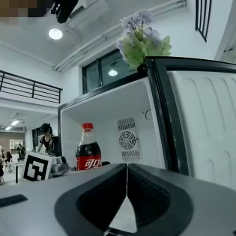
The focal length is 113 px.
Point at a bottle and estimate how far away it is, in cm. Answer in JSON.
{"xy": [87, 149], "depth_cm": 24.7}
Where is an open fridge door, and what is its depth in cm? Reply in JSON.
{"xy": [210, 121], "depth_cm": 21.4}
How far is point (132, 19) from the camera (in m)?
0.214
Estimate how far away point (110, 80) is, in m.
4.335
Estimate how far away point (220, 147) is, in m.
0.202
